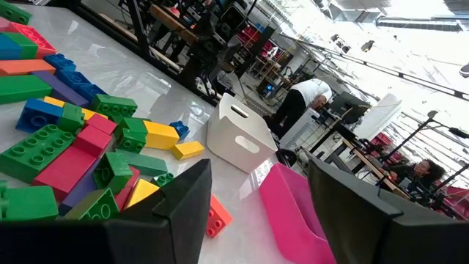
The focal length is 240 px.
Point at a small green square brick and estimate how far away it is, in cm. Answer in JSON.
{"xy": [97, 208], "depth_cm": 19.7}
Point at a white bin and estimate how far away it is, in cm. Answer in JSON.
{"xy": [242, 138], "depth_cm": 49.1}
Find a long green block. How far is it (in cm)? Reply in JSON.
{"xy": [22, 87], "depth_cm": 28.2}
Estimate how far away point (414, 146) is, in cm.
372.2
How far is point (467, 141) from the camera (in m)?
3.297
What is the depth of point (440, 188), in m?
3.005
